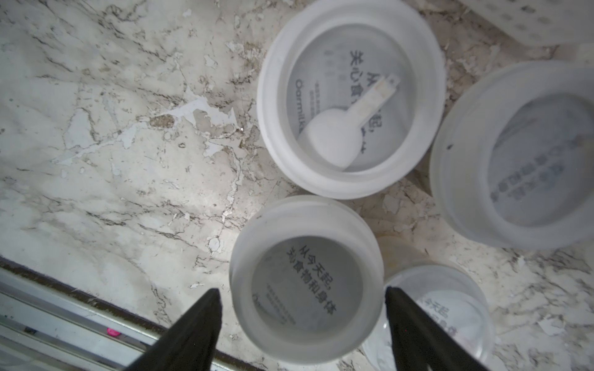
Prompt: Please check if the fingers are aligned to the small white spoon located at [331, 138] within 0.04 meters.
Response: no

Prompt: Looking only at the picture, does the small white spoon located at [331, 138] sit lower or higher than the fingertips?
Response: higher

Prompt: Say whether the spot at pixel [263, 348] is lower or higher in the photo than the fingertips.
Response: lower

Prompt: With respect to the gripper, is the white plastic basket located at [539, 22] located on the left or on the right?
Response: right

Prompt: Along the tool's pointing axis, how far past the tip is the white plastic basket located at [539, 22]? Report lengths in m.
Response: approximately 0.10 meters

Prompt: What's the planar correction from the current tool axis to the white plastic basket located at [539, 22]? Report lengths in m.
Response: 0.15 meters to the right; 0.11 meters up

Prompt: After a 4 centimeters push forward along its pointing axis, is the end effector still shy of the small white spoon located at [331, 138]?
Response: no

